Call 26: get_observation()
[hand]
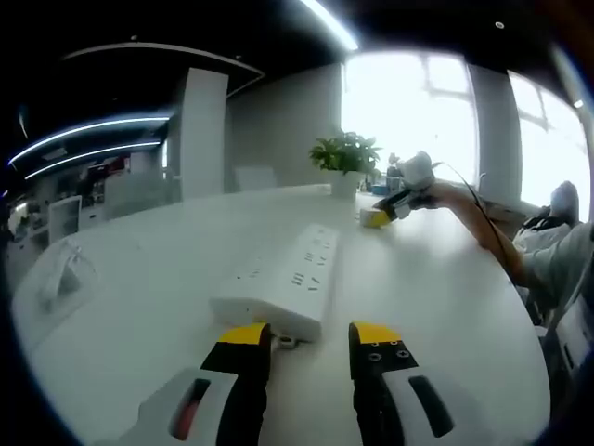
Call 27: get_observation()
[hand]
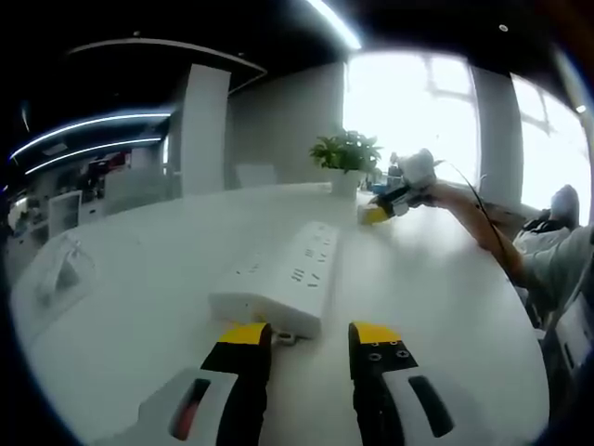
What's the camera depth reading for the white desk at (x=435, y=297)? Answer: Looks like 17.6 centimetres.
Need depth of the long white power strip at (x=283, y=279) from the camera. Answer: About 15.0 centimetres.
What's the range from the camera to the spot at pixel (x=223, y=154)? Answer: 253.1 centimetres.
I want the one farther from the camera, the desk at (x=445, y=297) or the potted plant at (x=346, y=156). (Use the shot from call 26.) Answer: Farther: the potted plant
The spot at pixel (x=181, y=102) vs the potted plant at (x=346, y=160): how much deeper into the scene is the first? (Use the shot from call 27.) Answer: About 96.2 centimetres.
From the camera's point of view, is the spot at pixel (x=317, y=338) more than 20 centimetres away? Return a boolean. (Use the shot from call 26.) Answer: false
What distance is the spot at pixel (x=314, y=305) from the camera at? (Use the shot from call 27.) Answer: Around 13.1 centimetres.
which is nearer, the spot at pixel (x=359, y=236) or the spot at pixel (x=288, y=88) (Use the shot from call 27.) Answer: The spot at pixel (x=359, y=236), I think.
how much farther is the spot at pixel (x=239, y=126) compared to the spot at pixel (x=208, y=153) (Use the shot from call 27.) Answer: 61.6 centimetres more distance.
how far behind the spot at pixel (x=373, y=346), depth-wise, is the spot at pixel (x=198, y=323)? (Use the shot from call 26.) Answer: I'd say 5.7 centimetres.
